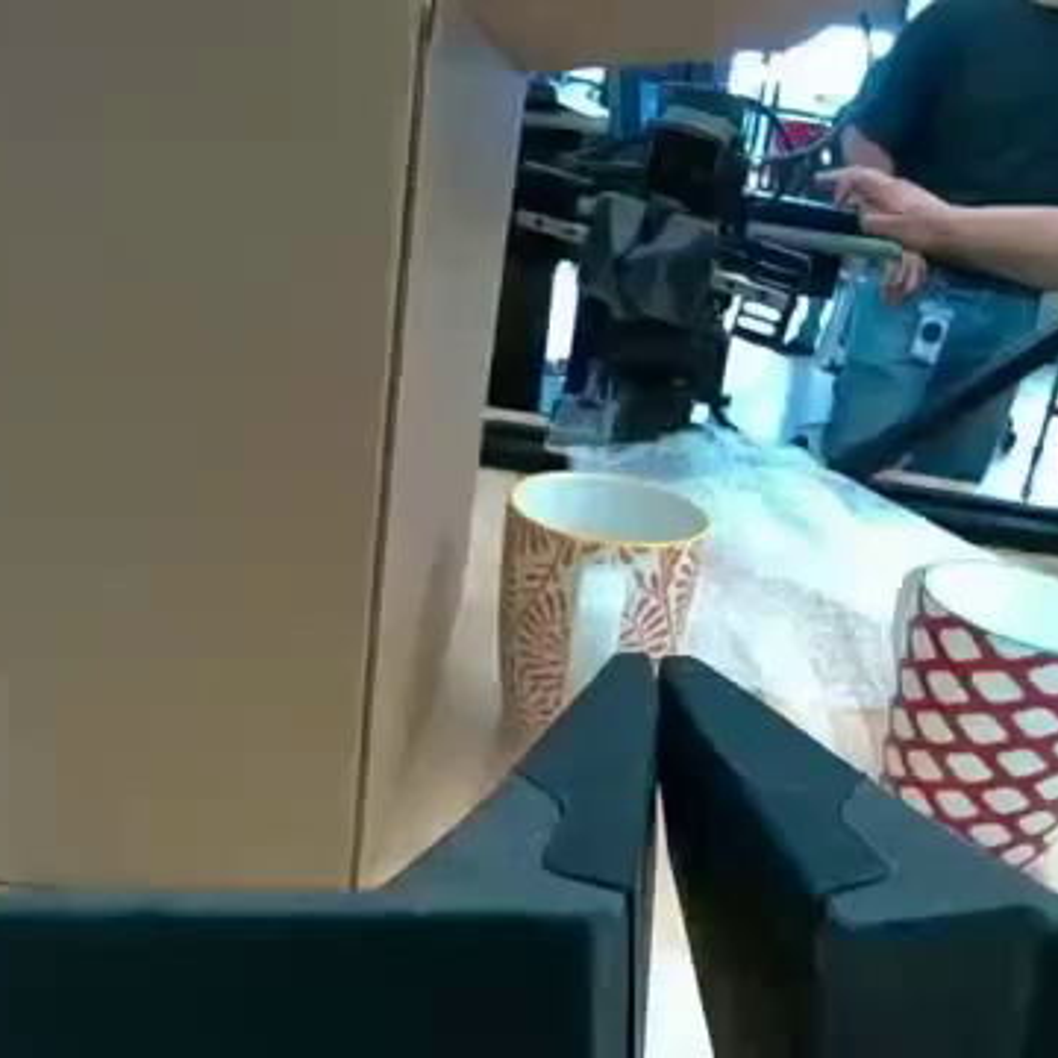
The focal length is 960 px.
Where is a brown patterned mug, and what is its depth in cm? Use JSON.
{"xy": [603, 545], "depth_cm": 33.1}
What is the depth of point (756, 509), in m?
0.64
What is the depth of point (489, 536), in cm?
54.7
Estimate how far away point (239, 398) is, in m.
0.21
